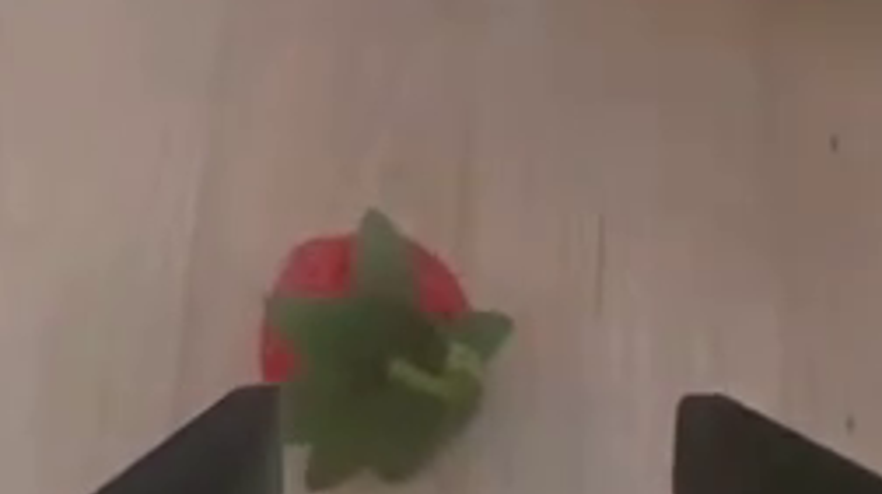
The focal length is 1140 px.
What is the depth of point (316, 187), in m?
0.19
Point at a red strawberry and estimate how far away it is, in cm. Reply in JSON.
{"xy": [383, 341], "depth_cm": 15.3}
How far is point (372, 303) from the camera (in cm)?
15.3
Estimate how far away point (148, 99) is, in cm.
20.1
